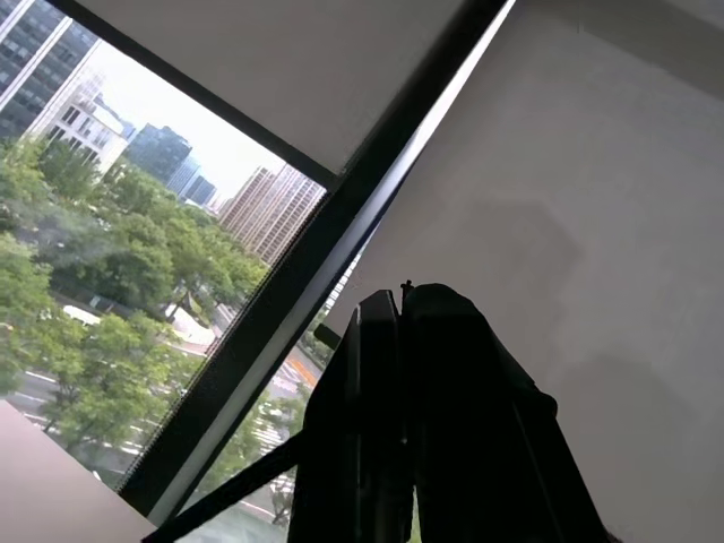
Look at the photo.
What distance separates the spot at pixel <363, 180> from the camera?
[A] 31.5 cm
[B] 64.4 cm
[B]
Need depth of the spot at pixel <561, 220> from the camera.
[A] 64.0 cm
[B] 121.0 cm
[A]
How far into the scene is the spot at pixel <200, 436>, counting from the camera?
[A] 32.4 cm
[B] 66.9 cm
[B]
